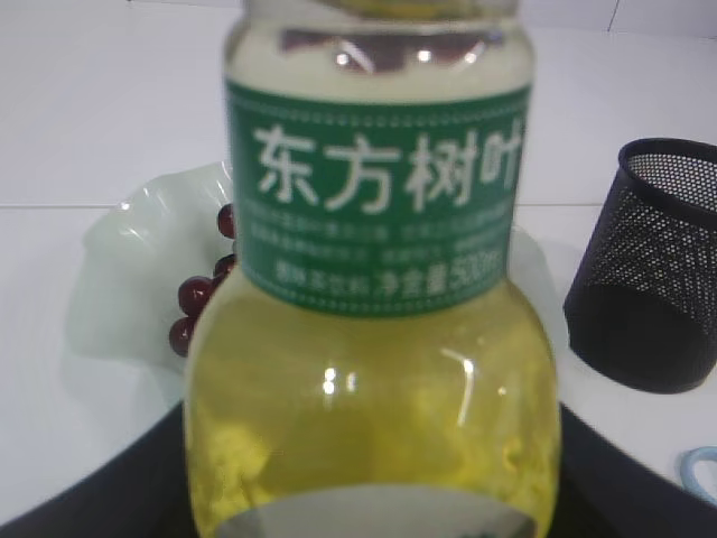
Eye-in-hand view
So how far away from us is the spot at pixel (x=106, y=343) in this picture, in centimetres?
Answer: Around 20.7 cm.
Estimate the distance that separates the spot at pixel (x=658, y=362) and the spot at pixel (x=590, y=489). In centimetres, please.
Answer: Close to 23.1 cm.
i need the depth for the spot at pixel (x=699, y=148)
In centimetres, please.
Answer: 28.4 cm.
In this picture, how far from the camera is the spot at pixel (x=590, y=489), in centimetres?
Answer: I'd estimate 7.2 cm.
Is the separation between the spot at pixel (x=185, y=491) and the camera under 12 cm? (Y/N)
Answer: Y
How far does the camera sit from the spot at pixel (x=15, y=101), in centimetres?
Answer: The depth is 49.7 cm.
